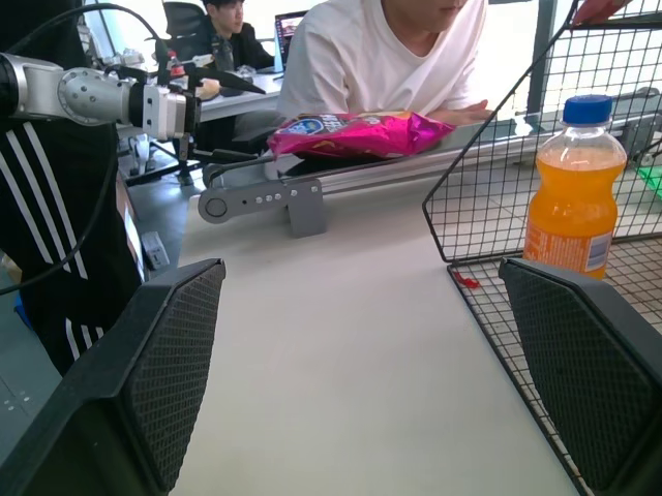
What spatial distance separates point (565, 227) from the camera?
0.30m

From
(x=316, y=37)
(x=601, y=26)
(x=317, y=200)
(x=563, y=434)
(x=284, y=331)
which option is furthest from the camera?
(x=316, y=37)

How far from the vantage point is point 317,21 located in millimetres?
793

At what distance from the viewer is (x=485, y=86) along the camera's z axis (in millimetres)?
917

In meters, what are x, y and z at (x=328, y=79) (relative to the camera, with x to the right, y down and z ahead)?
(0.002, -0.331, 0.802)

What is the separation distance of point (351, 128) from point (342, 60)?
407mm

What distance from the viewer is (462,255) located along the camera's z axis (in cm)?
41.2

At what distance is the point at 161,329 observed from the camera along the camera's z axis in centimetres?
6.5

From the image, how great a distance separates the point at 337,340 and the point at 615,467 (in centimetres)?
27.6

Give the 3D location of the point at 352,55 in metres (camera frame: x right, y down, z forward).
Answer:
(0.049, -0.382, 0.810)

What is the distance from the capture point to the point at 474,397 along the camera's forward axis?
270 millimetres

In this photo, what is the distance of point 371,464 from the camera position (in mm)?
239

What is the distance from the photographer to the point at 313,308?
0.37 meters

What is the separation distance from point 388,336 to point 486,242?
0.17 metres

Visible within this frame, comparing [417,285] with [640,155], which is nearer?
[417,285]

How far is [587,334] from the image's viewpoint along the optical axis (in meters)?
0.07

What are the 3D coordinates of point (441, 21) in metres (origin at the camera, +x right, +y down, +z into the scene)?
(0.222, -0.442, 0.793)

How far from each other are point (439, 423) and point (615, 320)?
216mm

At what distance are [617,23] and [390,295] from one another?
0.26 m

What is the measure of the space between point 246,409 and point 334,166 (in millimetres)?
301

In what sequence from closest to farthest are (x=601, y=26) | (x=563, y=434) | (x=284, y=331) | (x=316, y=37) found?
(x=563, y=434) < (x=601, y=26) < (x=284, y=331) < (x=316, y=37)

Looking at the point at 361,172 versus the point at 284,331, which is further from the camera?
the point at 361,172

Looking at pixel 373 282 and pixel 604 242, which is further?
pixel 373 282
